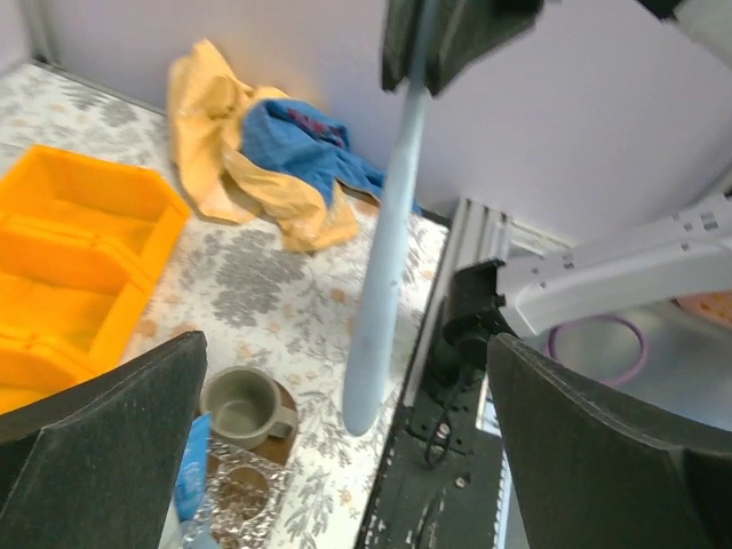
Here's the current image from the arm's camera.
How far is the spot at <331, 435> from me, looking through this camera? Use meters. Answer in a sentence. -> It's roughly 0.497 m from the lens.
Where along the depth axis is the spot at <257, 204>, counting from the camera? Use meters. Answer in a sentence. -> It's roughly 0.661 m from the lens.
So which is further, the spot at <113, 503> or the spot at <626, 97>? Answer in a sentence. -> I'd go with the spot at <626, 97>.
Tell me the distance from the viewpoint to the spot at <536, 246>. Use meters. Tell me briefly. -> Somewhere near 0.764 m.
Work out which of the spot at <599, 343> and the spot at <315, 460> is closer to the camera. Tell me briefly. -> Going with the spot at <315, 460>.
